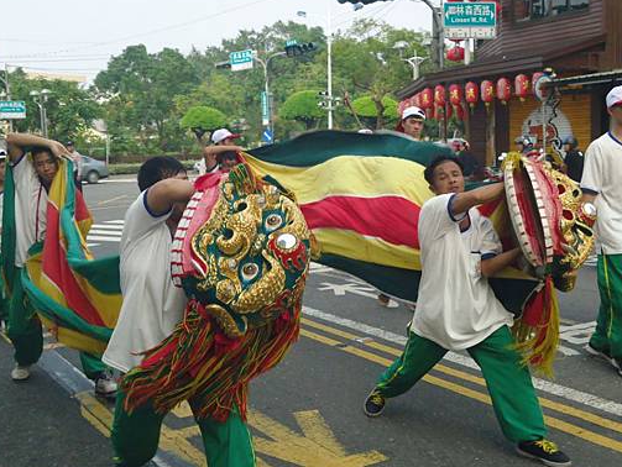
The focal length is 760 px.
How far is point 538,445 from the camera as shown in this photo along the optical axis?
12.8 feet

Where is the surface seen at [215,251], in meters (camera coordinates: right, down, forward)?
(-0.34, 0.06, 2.72)

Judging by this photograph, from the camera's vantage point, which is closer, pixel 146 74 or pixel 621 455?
pixel 621 455

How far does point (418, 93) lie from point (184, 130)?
3796 cm

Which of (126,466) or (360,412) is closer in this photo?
(126,466)

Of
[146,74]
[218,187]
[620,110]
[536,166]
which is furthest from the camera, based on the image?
[146,74]

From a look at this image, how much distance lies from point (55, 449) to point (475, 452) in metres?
2.34

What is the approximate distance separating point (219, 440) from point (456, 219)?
5.31ft

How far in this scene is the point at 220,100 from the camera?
58.8 metres

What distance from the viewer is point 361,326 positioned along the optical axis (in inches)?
276

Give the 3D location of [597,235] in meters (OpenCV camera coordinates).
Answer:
(2.06, 0.01, 5.47)

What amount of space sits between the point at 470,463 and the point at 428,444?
1.10 feet

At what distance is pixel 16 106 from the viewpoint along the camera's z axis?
37.9 m

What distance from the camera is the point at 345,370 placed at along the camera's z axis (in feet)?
18.7

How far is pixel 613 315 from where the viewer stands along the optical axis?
532 centimetres

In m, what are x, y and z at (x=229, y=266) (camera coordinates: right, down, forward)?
(-0.29, 0.12, 2.71)

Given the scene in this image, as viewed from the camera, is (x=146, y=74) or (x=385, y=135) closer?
(x=385, y=135)

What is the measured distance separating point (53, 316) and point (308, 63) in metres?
65.7

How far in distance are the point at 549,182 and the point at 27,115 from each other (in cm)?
4637

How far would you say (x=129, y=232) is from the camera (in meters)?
3.33

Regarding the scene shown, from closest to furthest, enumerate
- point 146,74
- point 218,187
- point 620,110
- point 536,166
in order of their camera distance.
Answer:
point 218,187 → point 536,166 → point 620,110 → point 146,74

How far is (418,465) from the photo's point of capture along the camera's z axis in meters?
3.96

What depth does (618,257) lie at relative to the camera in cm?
533
